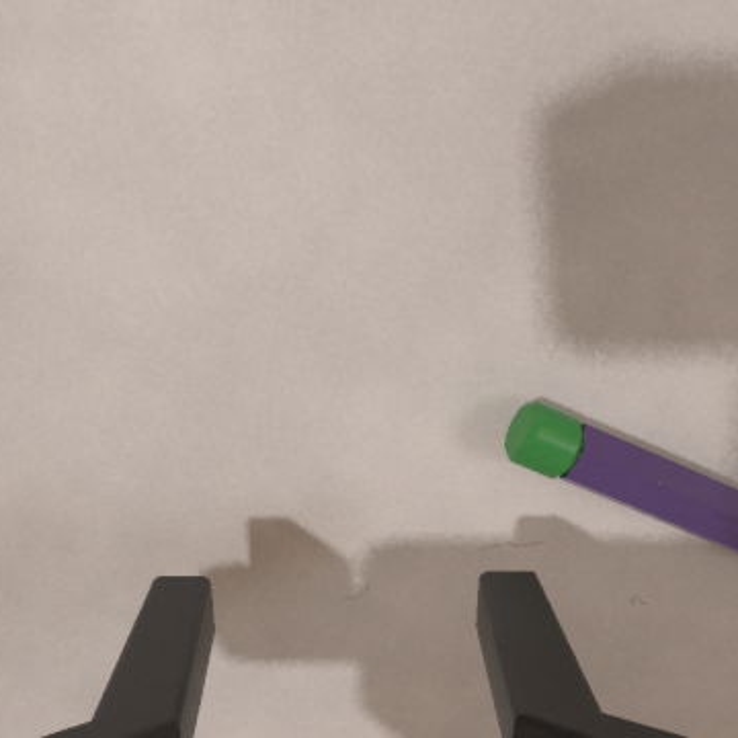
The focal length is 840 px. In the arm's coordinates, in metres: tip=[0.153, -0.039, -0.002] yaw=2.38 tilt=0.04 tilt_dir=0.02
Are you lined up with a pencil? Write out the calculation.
Pencil: pixel (710, 509)
Where the gripper would land: (348, 498)
Gap right in the picture ≈ 0.055 m
Gap up in the picture ≈ 0.004 m
Picture right, in the arm's axes = (cos(yaw), sin(yaw)) = (cos(2.38), sin(2.38)) = (-0.724, 0.690)
Picture up, in the arm's axes = (-sin(yaw), cos(yaw)) = (-0.690, -0.724)
Move = gap right × picture right + gap up × picture up = 0.055 × (-0.724, 0.690) + 0.004 × (-0.690, -0.724) = (-0.043, 0.035) m
Goal = tip + move = (0.153, -0.039) + (-0.043, 0.035) = (0.110, -0.004) m
Distance to move = √((-0.043)² + 0.035²) = 0.055 m
Lined up (within 0.02 m)? 0.055 ≥ 0.02, so no
